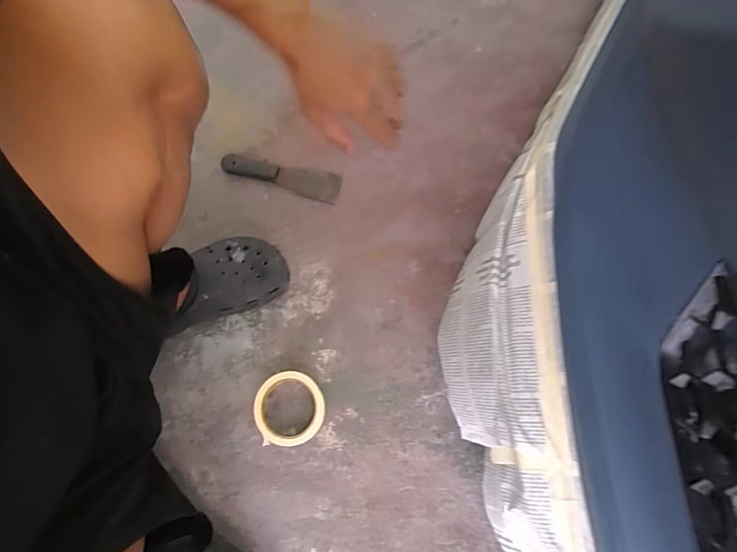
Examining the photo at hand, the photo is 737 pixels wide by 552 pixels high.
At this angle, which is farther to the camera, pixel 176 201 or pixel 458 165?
pixel 458 165

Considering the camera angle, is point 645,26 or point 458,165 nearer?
point 645,26

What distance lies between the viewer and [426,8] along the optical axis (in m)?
0.815

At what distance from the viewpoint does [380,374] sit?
63.1 centimetres

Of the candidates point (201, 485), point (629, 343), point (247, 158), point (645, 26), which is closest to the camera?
point (645, 26)

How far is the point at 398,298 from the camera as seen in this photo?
66.7 centimetres

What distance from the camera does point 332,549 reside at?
566 millimetres

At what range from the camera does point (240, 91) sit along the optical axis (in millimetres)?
782

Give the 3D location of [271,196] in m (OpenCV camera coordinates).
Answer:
(-0.159, -0.129, 0.720)

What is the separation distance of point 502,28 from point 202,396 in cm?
79.2

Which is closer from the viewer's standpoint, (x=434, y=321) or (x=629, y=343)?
(x=629, y=343)

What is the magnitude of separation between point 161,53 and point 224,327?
44.8 cm

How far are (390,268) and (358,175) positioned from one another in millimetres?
169

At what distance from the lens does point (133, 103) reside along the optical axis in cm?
27.5

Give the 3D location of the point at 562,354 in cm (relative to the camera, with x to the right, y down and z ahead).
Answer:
(18.9, 7.8, 44.3)

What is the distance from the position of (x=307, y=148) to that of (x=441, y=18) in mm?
336

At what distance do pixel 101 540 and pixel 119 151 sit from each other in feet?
0.965

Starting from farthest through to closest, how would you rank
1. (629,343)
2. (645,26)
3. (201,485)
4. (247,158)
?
(247,158) → (201,485) → (629,343) → (645,26)

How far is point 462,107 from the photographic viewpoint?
76.5 centimetres

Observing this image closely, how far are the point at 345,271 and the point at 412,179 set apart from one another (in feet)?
0.629

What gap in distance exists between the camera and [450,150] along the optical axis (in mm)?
746

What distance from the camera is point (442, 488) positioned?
23.25 inches

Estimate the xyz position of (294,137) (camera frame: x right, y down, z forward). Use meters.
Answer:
(-0.126, -0.232, 0.744)
